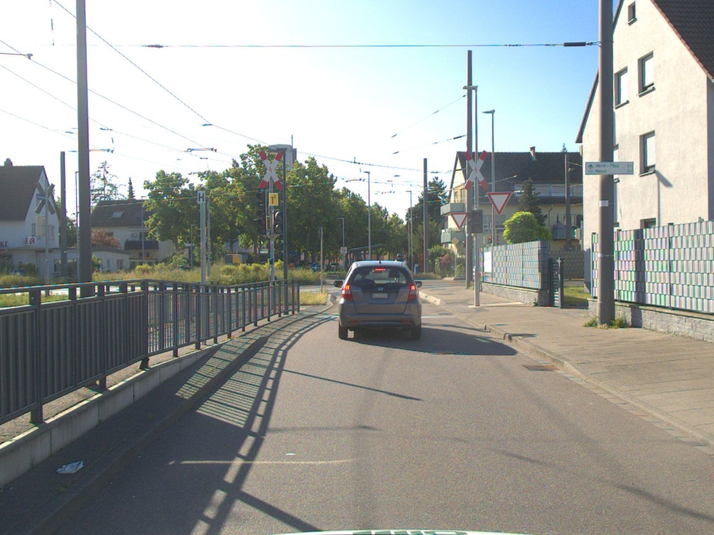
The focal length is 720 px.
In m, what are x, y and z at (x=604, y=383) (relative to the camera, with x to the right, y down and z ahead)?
(3.17, 1.41, 9.16)

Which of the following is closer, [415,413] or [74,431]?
[74,431]

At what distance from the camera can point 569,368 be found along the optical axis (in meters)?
10.5

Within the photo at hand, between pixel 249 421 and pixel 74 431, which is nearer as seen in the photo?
pixel 74 431

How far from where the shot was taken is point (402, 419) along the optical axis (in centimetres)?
716

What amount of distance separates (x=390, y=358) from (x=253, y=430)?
5.06 metres

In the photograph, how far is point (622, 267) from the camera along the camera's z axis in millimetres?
15299

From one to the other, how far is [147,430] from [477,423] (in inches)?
120

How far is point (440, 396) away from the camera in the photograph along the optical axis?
8382 mm

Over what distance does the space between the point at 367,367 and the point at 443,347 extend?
113 inches

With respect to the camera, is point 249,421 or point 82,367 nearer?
point 82,367

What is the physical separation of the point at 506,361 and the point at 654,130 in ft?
56.7

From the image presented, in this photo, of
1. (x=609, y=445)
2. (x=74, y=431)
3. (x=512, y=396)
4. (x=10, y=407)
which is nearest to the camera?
(x=10, y=407)

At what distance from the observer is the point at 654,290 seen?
1372cm

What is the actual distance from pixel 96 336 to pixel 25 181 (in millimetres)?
70401

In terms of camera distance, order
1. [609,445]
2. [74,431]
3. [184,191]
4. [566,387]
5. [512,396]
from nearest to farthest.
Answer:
[74,431] → [609,445] → [512,396] → [566,387] → [184,191]

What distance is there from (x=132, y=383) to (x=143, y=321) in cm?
92

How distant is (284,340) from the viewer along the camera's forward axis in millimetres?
14021

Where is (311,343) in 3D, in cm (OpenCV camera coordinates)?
(-86, 138, 1376)

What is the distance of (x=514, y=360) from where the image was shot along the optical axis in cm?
1147

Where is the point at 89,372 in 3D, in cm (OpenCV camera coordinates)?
(-235, 89, 641)

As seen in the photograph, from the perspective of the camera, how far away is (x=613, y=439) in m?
6.38

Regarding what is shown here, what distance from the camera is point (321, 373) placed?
10.1m
